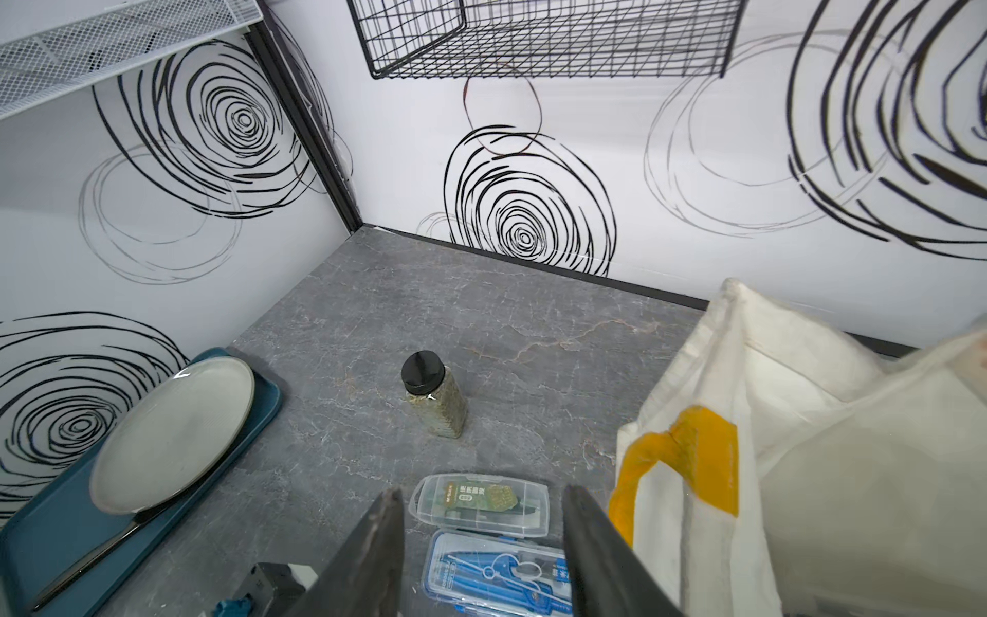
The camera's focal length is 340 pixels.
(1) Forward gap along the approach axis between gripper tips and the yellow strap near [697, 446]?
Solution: about 5.0 centimetres
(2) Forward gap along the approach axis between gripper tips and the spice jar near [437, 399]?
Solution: about 20.7 centimetres
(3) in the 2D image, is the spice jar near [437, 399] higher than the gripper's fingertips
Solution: yes
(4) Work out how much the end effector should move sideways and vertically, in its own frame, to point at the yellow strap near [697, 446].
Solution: 9.5 centimetres right, 3.3 centimetres down
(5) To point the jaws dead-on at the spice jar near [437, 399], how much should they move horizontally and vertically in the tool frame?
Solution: 4.8 centimetres left, 14.3 centimetres down
